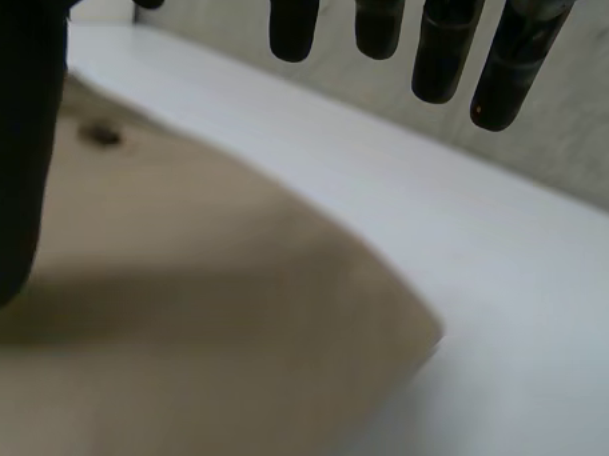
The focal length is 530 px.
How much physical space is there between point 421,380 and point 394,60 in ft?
1.551

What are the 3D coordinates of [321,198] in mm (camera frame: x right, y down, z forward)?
(12, -23, 404)

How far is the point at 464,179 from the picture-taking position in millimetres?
530

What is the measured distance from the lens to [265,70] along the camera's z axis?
753mm

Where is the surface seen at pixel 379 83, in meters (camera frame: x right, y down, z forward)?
(0.091, -0.176, 0.654)

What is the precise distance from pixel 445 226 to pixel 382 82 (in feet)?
0.973

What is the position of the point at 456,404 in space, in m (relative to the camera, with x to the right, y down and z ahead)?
(0.069, 0.080, 0.240)

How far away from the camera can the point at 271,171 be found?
43.0cm

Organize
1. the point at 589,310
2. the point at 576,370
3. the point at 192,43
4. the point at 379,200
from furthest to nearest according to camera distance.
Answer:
the point at 192,43 → the point at 379,200 → the point at 589,310 → the point at 576,370

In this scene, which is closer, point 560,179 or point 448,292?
point 448,292

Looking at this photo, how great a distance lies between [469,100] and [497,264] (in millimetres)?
282

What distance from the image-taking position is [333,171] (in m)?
0.463

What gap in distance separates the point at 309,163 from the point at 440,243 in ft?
0.468

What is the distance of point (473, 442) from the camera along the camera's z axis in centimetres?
22.3

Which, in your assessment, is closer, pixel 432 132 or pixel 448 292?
pixel 448 292

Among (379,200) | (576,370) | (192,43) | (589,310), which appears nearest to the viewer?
(576,370)

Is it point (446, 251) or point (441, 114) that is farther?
point (441, 114)

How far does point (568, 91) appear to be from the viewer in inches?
21.21

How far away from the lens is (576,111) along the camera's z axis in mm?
539

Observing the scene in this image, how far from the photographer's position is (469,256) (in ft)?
1.231

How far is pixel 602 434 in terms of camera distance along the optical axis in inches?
9.69

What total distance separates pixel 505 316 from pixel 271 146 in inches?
10.14

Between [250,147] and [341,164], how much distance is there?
8.4 cm
